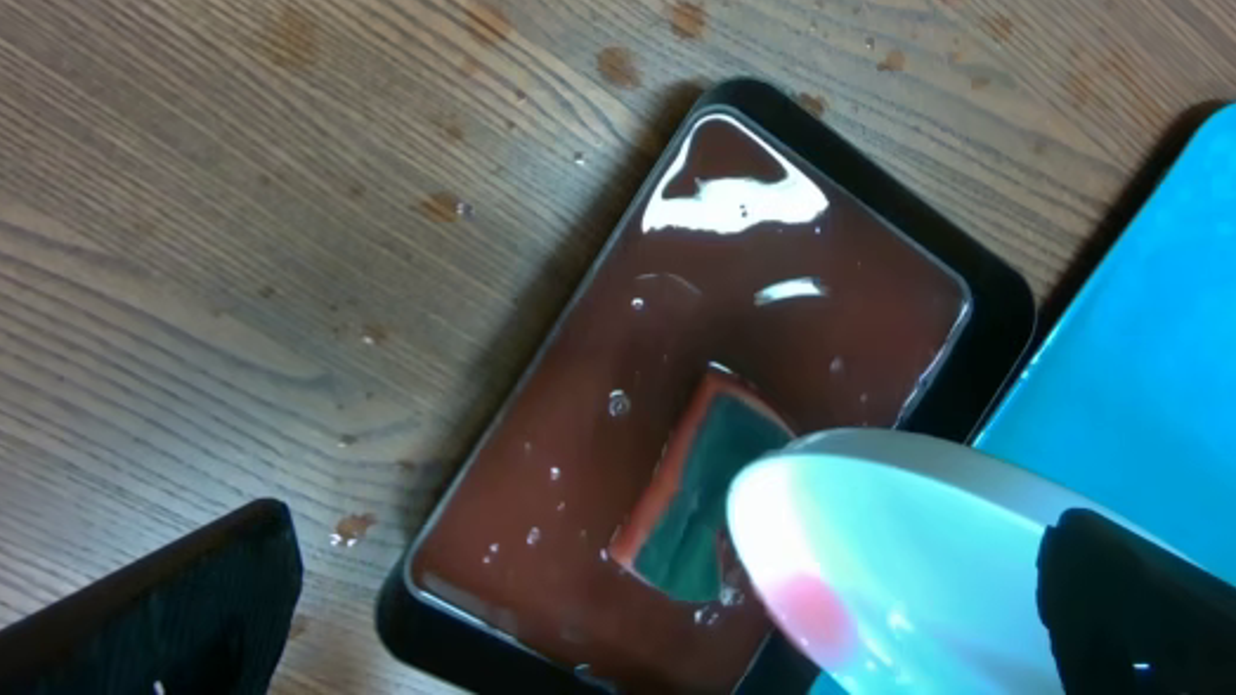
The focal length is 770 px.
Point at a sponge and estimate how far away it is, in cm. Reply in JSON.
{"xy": [672, 549], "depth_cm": 34.5}
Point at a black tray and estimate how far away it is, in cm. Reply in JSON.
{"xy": [436, 639], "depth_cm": 32.2}
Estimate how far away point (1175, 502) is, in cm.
42.2
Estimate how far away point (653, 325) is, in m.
0.342
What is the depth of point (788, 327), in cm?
35.8
